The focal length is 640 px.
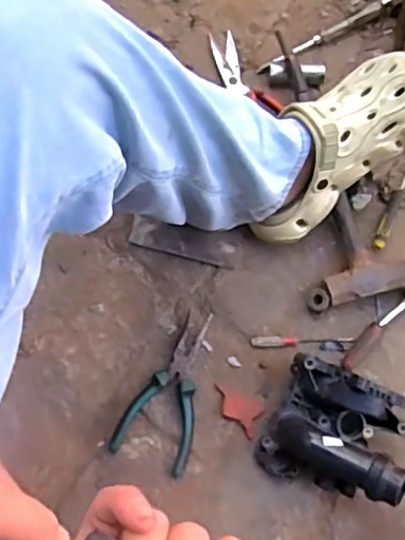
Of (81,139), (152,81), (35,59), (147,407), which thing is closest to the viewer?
(35,59)

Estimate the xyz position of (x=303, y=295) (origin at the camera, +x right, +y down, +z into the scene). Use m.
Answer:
(0.120, 0.030, 0.756)

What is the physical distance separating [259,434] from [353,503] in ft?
0.42

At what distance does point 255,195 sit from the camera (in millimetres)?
649

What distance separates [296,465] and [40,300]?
13.98 inches

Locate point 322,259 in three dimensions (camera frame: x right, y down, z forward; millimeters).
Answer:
(148, -13, 784)

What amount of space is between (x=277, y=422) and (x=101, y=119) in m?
0.44

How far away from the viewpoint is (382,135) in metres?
0.68

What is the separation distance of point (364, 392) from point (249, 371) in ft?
0.48

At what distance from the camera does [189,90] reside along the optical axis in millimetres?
493

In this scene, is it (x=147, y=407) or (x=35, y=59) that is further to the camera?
(x=147, y=407)

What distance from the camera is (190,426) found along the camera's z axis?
734 millimetres

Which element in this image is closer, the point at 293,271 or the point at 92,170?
the point at 92,170

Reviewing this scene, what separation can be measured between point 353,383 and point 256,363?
132mm

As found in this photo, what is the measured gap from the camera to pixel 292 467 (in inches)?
28.01

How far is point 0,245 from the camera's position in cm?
38.3

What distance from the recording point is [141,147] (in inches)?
17.89

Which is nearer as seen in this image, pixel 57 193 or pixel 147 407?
pixel 57 193

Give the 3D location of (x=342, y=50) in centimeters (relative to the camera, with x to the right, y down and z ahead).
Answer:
(18.9, -29.7, 84.3)

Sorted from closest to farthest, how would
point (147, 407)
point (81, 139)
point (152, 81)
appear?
point (81, 139) → point (152, 81) → point (147, 407)

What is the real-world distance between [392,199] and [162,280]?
30.2cm

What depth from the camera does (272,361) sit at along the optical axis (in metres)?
0.76

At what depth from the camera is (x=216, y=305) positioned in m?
0.77
